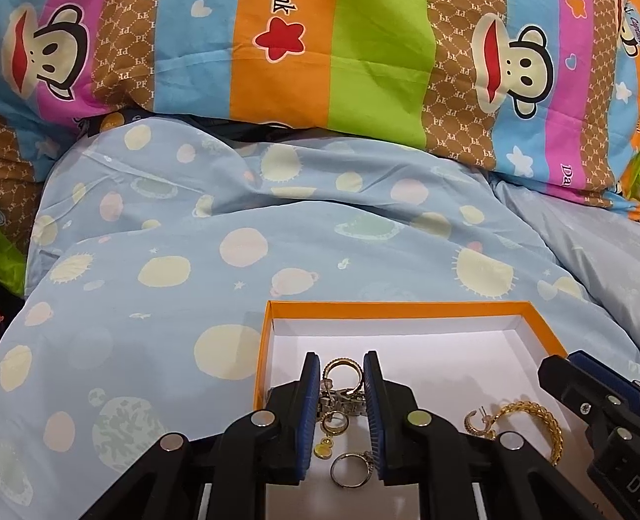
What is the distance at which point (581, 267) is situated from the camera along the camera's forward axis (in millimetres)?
281

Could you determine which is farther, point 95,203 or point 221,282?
point 95,203

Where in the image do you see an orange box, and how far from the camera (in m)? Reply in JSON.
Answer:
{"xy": [390, 309], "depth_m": 0.197}

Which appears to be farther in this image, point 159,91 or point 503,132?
point 503,132

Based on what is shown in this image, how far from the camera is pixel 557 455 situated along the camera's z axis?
4.48 inches

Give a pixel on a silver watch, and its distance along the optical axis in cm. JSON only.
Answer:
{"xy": [340, 400], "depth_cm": 15.4}

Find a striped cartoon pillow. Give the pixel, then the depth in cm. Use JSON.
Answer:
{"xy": [291, 45], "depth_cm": 33.4}

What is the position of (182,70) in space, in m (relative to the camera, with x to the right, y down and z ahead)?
(-0.199, -0.272, 0.339)

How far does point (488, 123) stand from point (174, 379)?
54.8 centimetres

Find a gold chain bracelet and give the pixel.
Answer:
[540, 418]

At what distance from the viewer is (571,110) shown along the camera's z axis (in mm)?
406

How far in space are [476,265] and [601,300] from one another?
0.185 meters

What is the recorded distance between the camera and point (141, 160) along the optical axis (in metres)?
0.372

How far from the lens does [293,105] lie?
368mm

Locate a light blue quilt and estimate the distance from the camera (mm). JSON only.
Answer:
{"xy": [192, 277], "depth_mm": 250}

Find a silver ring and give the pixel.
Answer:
[351, 469]

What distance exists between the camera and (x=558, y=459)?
112 mm

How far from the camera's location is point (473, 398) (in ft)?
0.529

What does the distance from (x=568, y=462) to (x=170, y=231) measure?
1.356 feet

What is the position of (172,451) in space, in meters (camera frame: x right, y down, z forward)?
(-0.039, 0.047, 0.060)

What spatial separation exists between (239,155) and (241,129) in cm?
10.0

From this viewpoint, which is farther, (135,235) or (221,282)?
(135,235)

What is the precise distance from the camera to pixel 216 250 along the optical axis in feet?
0.915
